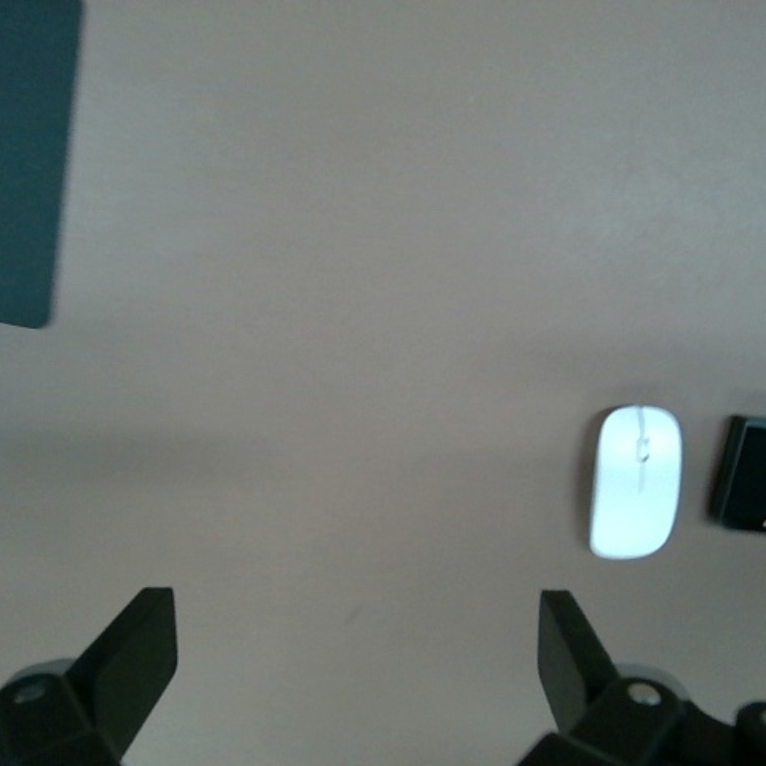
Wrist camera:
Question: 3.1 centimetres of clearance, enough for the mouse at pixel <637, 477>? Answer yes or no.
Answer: no

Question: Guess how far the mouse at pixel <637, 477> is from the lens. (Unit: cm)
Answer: It's about 41.6 centimetres away.

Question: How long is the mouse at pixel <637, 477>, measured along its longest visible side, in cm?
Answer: My estimate is 10.7 centimetres.

